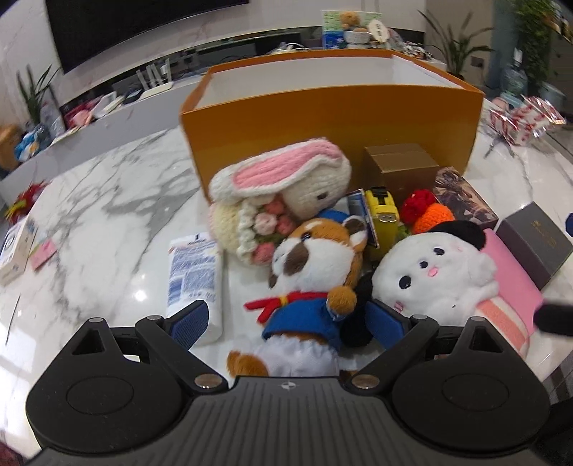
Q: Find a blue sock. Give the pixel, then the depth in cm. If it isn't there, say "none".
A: none
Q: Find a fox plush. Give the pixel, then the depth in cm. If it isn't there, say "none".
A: (312,272), 14.0 centimetres
